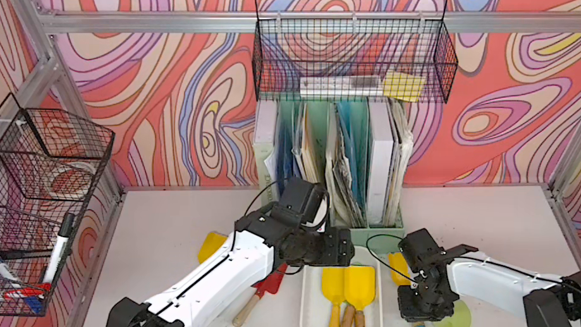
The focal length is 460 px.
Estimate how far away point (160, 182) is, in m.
1.26
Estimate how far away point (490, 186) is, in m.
1.27
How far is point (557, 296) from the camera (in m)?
0.57
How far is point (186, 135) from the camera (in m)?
1.15
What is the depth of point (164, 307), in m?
0.51
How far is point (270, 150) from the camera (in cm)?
93.9
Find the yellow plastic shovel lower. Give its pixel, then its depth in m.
(399, 272), 0.827 m
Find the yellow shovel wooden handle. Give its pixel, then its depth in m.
(360, 323), 0.958 m
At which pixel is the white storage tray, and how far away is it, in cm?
(313, 307), 100.1 cm
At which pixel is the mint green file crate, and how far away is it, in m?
(351, 145), 0.981 m
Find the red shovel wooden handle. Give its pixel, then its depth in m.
(272, 284), 1.031 m
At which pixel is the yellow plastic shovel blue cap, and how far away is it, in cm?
(212, 243), 109.1 cm
